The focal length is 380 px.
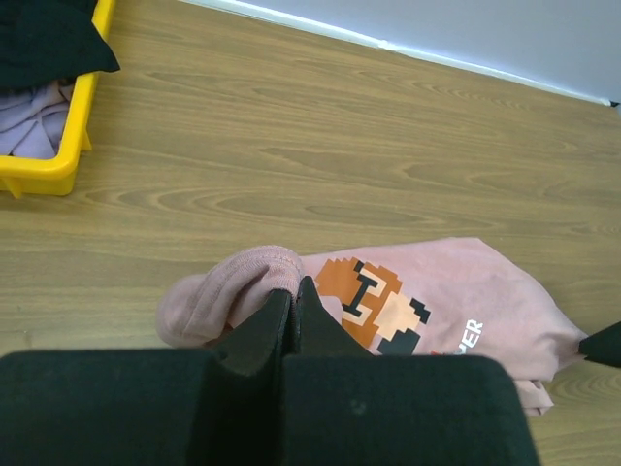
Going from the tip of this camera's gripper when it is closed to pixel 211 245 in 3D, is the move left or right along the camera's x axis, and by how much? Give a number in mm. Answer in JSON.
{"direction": "left", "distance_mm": 93}

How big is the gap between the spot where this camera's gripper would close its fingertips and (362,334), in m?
0.20

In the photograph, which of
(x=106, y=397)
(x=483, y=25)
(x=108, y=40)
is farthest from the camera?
(x=483, y=25)

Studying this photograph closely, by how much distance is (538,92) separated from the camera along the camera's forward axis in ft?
2.29

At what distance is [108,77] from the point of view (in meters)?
0.42

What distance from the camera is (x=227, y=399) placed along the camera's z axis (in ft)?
0.15

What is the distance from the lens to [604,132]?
710 mm

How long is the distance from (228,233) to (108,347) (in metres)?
0.14

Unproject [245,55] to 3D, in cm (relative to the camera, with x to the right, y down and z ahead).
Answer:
(-9.0, -23.9, 49.8)

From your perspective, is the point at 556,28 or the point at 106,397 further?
the point at 556,28

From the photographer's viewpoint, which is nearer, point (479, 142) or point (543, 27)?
point (479, 142)

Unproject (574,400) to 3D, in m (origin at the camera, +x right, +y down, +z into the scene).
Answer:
(0.295, 0.183, 0.423)

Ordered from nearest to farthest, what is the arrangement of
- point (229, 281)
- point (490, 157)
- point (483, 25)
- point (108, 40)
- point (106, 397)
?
1. point (106, 397)
2. point (229, 281)
3. point (108, 40)
4. point (490, 157)
5. point (483, 25)

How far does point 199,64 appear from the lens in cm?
46.7

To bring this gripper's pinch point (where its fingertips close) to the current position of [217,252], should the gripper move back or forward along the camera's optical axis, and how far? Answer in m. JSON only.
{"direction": "forward", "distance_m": 0.218}

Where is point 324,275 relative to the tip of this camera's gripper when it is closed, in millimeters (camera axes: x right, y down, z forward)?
(17, 17, 211)

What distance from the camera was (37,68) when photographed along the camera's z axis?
0.31 metres

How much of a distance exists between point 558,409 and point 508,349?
0.15 meters

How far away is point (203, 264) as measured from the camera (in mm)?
358

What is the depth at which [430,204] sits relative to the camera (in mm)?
484

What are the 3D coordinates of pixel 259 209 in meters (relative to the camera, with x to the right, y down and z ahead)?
(-0.057, -0.030, 0.403)

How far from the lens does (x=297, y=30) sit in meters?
0.56

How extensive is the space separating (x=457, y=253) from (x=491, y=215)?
0.15 metres

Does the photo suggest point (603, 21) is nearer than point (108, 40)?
No

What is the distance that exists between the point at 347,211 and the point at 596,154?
52.8 cm

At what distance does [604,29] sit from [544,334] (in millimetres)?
594

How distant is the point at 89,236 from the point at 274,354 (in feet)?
1.06
